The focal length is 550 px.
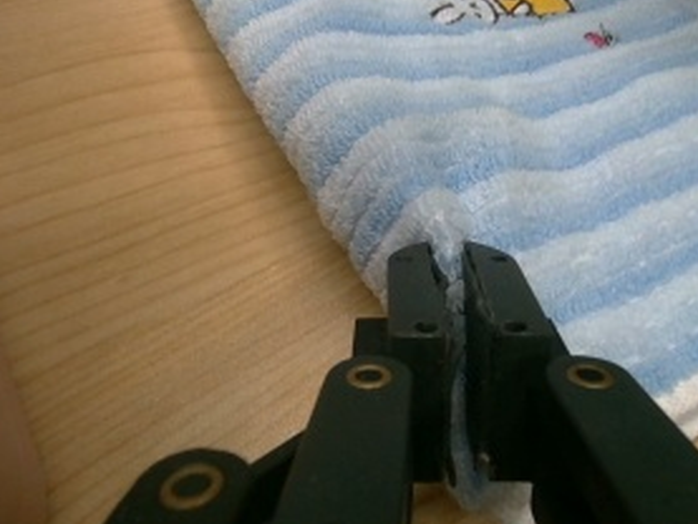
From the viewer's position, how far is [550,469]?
0.07 m

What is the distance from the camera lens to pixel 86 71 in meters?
0.16

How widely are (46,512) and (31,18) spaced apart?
0.466ft

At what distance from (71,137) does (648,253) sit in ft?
0.48

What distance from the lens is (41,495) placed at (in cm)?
9.7

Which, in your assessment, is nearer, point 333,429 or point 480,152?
point 333,429

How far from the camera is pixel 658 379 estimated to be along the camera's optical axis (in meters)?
0.10

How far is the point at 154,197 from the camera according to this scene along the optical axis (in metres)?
0.14

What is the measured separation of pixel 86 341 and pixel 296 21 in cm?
9.0

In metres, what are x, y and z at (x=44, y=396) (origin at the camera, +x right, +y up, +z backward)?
(-0.058, -0.026, -0.110)

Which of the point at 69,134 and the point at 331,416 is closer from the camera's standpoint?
the point at 331,416

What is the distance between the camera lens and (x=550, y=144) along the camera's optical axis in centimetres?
14.1

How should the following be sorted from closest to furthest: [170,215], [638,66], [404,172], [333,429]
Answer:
[333,429] < [404,172] < [170,215] < [638,66]

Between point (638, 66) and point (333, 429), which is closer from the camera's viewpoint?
point (333, 429)

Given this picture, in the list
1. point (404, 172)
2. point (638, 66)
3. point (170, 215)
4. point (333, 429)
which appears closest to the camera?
point (333, 429)

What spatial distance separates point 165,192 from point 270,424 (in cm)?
6.4

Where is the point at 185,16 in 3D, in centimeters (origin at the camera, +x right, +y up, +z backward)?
(-5.1, 7.7, -17.5)

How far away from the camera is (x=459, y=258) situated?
0.10 m

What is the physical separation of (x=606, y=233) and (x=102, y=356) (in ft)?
0.37

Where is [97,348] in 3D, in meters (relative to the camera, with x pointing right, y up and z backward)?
(-0.051, -0.018, -0.116)

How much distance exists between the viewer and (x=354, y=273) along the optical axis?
0.12 metres

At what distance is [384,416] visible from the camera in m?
0.06

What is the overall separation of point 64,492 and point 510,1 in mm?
179
